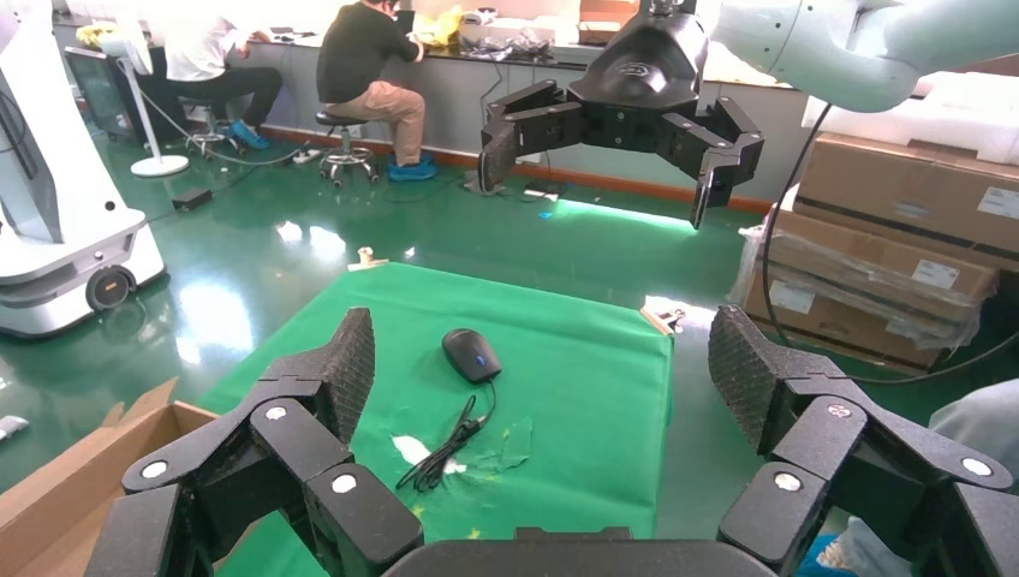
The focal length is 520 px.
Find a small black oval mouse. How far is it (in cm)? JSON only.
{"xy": [471, 355], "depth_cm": 74.4}
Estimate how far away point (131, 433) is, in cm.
58.5
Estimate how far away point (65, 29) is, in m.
3.686
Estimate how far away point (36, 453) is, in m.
1.514
